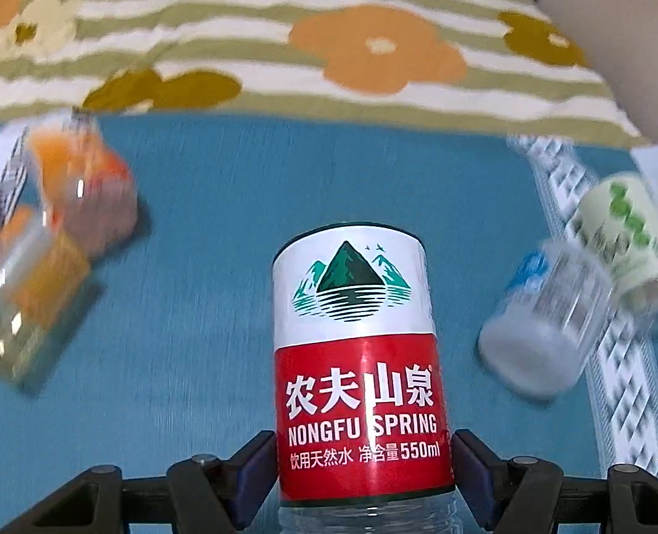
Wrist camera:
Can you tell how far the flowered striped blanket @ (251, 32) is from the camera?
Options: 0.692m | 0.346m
0.692m
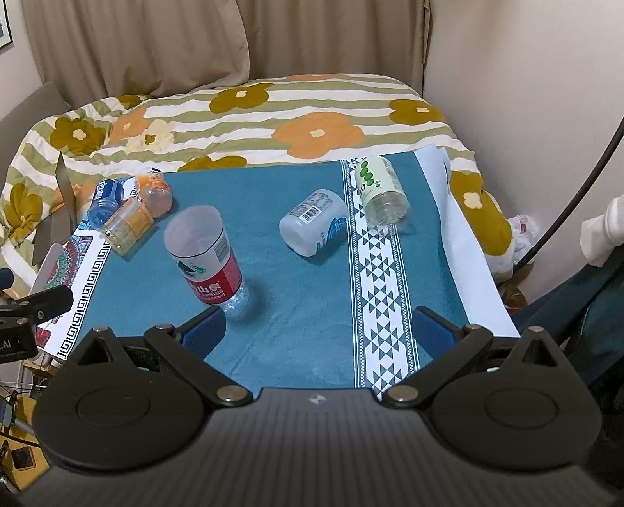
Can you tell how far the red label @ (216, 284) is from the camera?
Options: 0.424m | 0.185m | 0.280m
0.280m
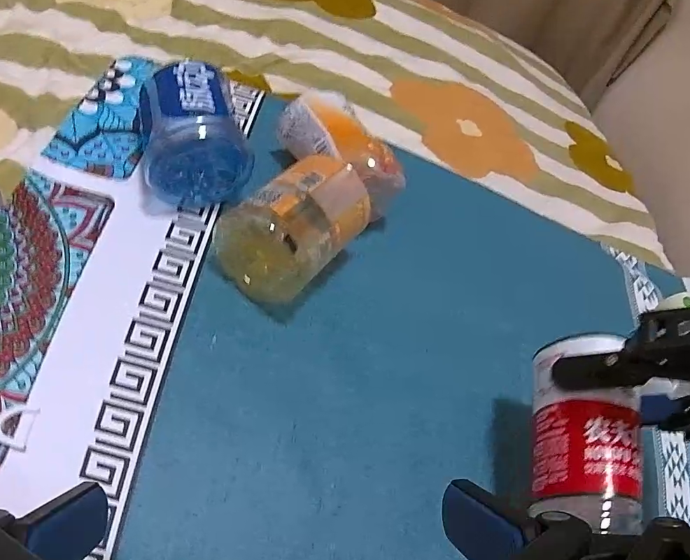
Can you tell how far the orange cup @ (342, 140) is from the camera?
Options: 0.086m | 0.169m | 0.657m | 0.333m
0.333m
